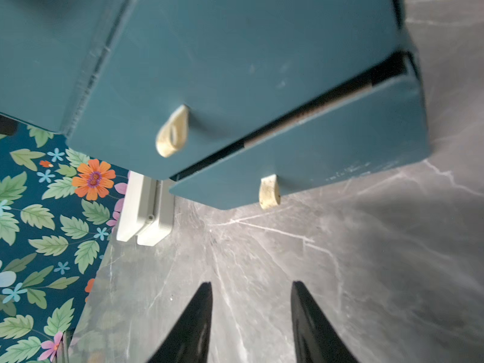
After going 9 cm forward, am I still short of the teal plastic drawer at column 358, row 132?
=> no
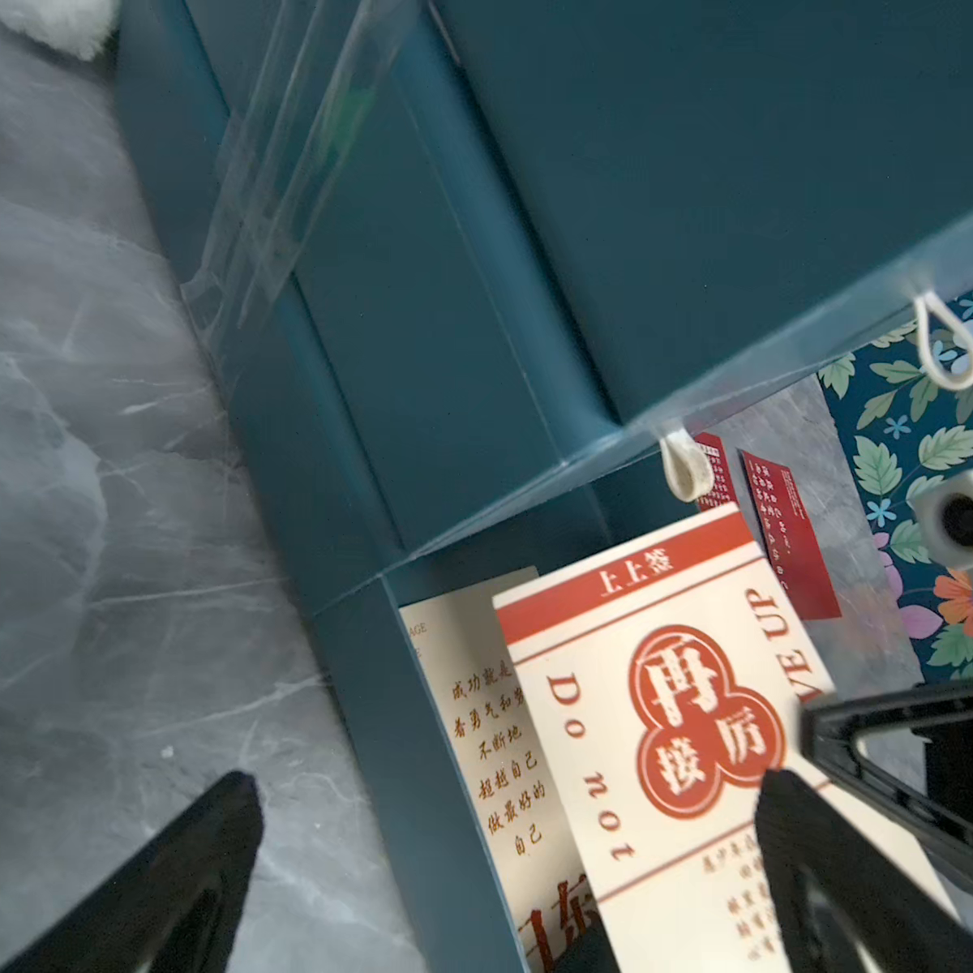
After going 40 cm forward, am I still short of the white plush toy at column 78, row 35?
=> no
